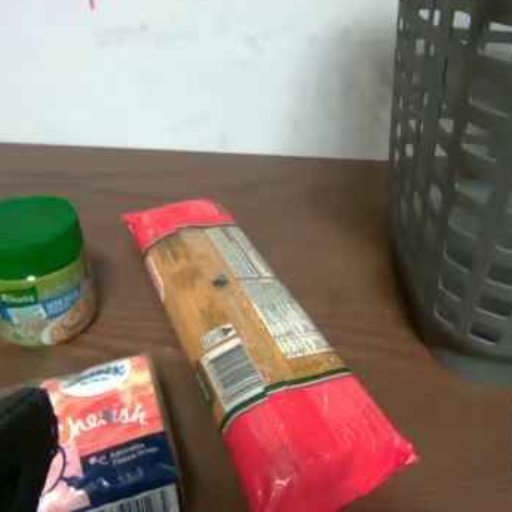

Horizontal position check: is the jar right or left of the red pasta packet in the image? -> left
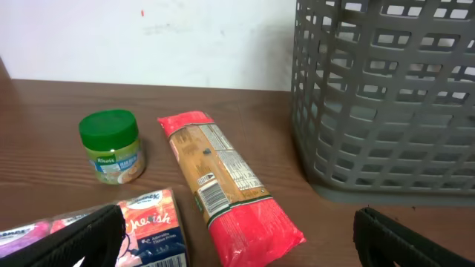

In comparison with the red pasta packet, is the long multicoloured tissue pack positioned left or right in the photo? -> left
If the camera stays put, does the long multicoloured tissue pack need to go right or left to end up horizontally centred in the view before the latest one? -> right
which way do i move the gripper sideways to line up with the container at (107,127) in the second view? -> left
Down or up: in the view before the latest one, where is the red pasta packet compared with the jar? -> down
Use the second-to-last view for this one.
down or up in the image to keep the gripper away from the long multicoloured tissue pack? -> up
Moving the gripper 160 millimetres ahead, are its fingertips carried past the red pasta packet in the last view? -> yes
